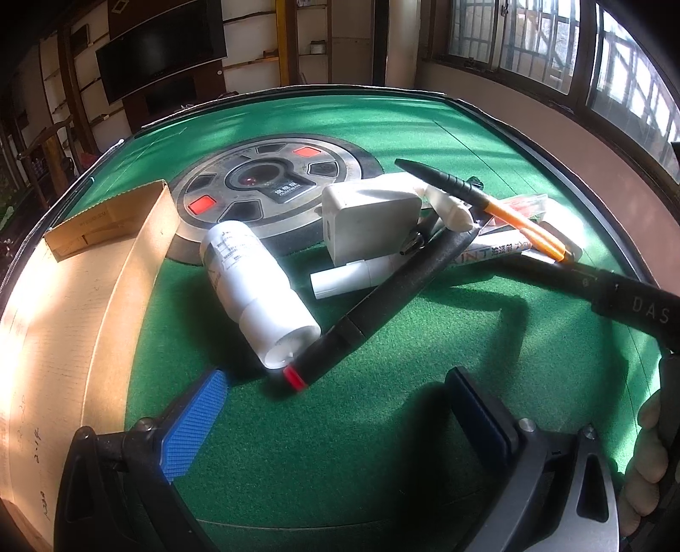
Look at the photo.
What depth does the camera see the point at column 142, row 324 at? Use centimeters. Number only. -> 13.0
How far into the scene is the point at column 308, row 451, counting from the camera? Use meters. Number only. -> 0.095
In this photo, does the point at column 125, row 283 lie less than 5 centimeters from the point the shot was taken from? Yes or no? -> No
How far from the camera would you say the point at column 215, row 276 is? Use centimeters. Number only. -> 11.5
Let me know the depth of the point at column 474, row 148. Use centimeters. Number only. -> 28.8
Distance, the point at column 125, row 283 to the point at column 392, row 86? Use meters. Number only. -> 2.107
